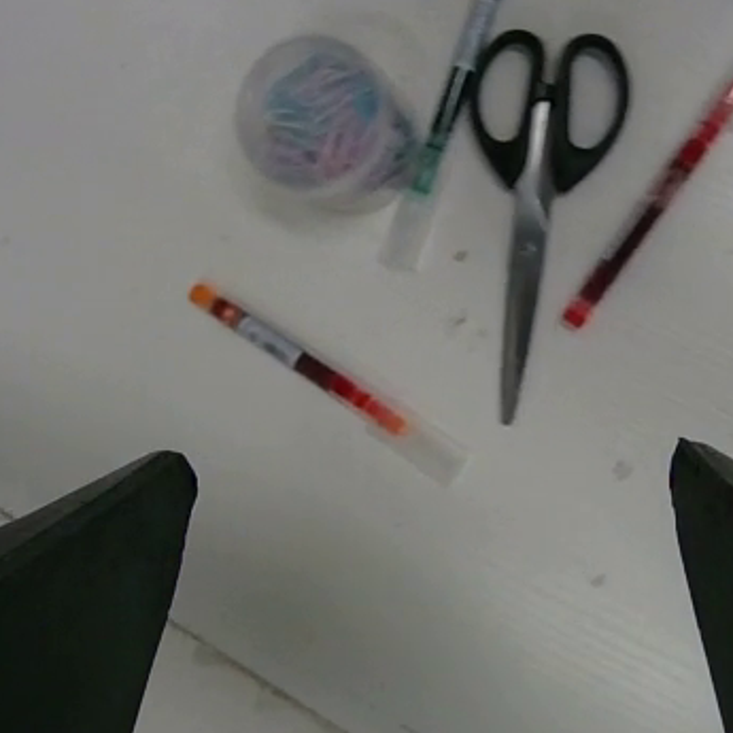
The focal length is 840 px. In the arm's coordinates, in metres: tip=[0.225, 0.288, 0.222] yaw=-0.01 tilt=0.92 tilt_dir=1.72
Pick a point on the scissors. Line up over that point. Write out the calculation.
Scissors: pixel (536, 160)
Where the gripper would land: (549, 419)
Gap right in the picture ~ -0.003 m
Gap up in the picture ~ 0.104 m
Picture right, in the arm's axes = (cos(yaw), sin(yaw)) = (cos(-0.01), sin(-0.01)) = (1.000, -0.010)
Picture up, in the arm's axes = (-sin(yaw), cos(yaw)) = (0.010, 1.000)
Move = gap right * picture right + gap up * picture up = -0.003 * (1.000, -0.010) + 0.104 * (0.010, 1.000) = (-0.002, 0.104) m
New position = tip + move = (0.225, 0.288) + (-0.002, 0.104) = (0.223, 0.392) m
Distance to move = sqrt((-0.002)**2 + 0.104**2) = 0.104 m
Lined up before the move (within 0.02 m)? 0.104 >= 0.02, so no
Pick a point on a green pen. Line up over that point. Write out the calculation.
Green pen: pixel (404, 245)
Where the gripper would land: (549, 419)
Gap right in the picture ~ -0.059 m
Gap up in the picture ~ 0.073 m
Picture right, in the arm's axes = (cos(yaw), sin(yaw)) = (cos(-0.01), sin(-0.01)) = (1.000, -0.010)
Picture up, in the arm's axes = (-sin(yaw), cos(yaw)) = (0.010, 1.000)
Move = gap right * picture right + gap up * picture up = -0.059 * (1.000, -0.010) + 0.073 * (0.010, 1.000) = (-0.058, 0.074) m
New position = tip + move = (0.225, 0.288) + (-0.058, 0.074) = (0.167, 0.362) m
Distance to move = sqrt((-0.058)**2 + 0.074**2) = 0.094 m
Lined up before the move (within 0.02 m)? 0.094 >= 0.02, so no
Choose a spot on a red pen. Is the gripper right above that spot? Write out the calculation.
Red pen: pixel (712, 126)
Where the gripper would land: (549, 419)
Gap right in the picture ~ 0.066 m
Gap up in the picture ~ 0.113 m
Picture right, in the arm's axes = (cos(yaw), sin(yaw)) = (cos(-0.01), sin(-0.01)) = (1.000, -0.010)
Picture up, in the arm's axes = (-sin(yaw), cos(yaw)) = (0.010, 1.000)
Move = gap right * picture right + gap up * picture up = 0.066 * (1.000, -0.010) + 0.113 * (0.010, 1.000) = (0.067, 0.112) m
New position = tip + move = (0.225, 0.288) + (0.067, 0.112) = (0.292, 0.400) m
Distance to move = sqrt(0.067**2 + 0.112**2) = 0.131 m
Lined up (within 0.02 m)? 0.131 >= 0.02, so no
